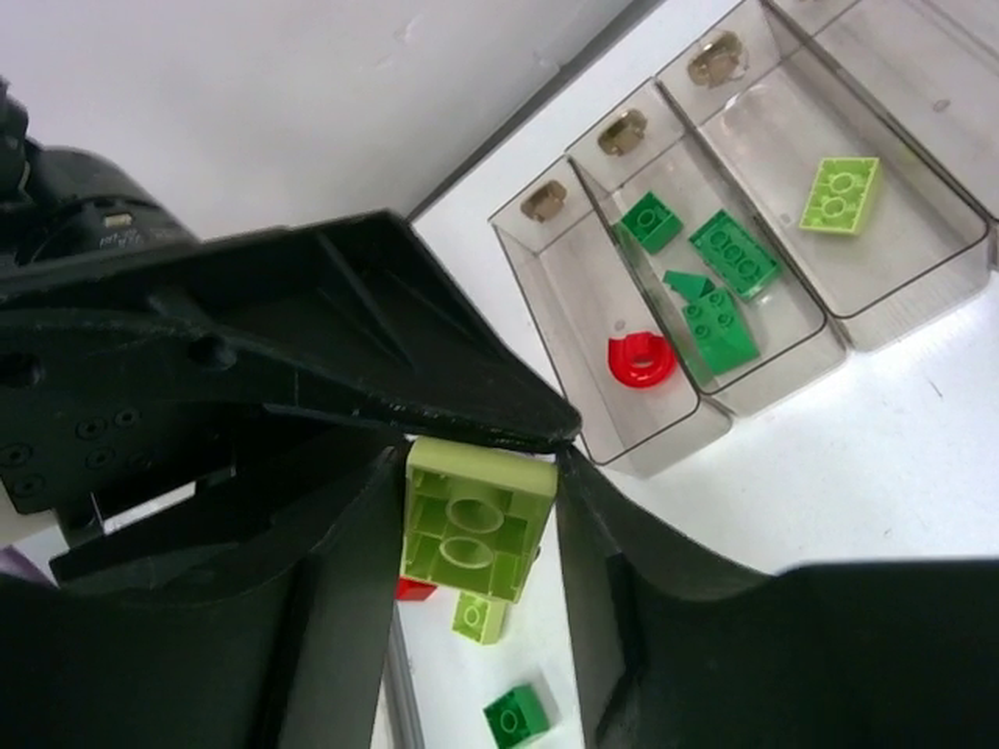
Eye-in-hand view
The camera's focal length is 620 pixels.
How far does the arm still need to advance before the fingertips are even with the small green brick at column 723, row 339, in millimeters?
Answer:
188mm
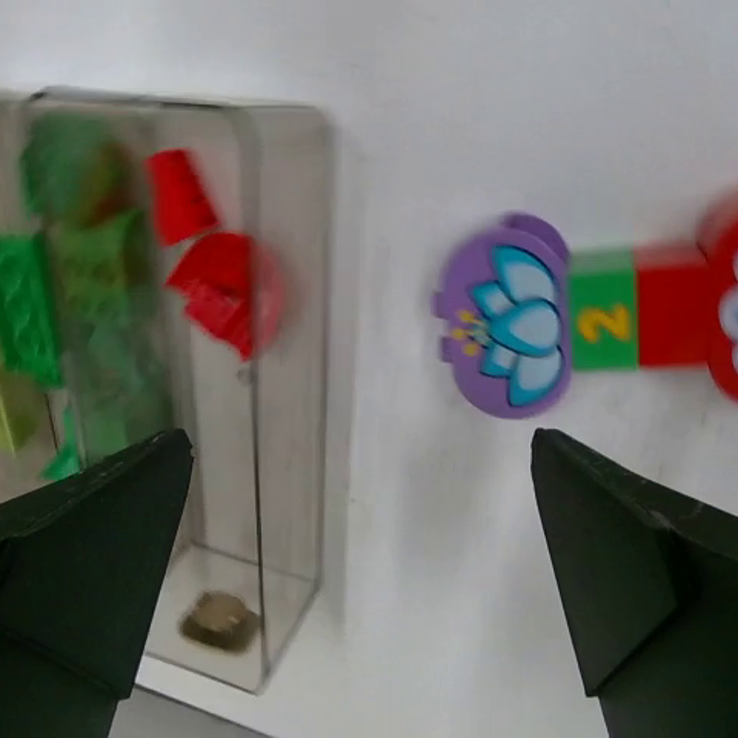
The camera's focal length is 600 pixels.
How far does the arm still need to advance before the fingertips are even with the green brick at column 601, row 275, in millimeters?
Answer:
53mm
